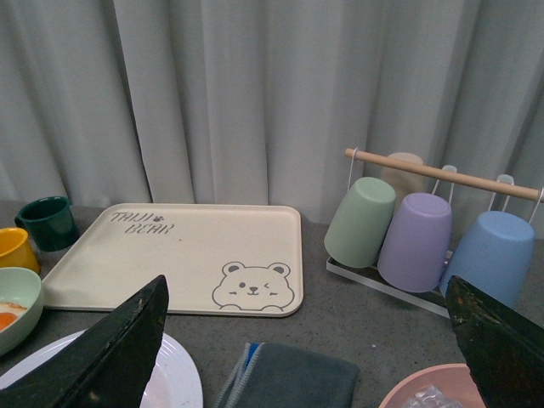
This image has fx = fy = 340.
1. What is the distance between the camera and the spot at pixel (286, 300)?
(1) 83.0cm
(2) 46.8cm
(2) 46.8cm
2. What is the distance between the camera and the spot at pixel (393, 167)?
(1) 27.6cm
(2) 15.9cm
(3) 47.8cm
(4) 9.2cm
(3) 47.8cm
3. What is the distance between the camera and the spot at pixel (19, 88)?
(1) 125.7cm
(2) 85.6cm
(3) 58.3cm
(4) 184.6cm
(3) 58.3cm
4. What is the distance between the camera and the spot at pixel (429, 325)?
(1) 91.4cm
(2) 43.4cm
(2) 43.4cm
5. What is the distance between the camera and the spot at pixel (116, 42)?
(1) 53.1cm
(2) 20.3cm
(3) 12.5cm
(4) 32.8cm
(1) 53.1cm
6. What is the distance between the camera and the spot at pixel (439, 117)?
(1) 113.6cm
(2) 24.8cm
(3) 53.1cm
(3) 53.1cm
